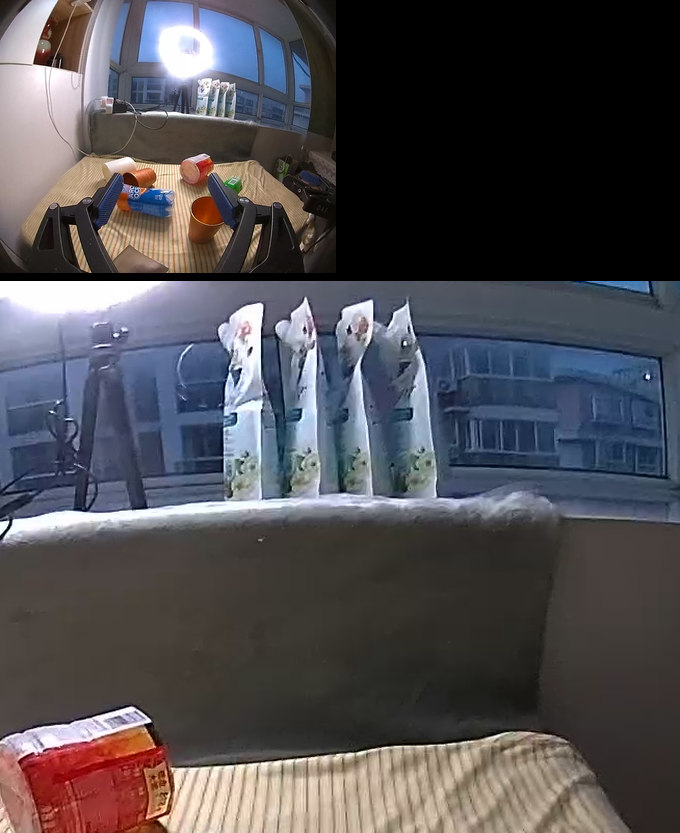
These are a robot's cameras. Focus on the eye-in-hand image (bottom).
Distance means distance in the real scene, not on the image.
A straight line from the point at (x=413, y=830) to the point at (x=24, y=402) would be 123 cm long.
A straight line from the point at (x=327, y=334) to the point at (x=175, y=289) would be 64 cm long.
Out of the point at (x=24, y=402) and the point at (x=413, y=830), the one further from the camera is the point at (x=24, y=402).
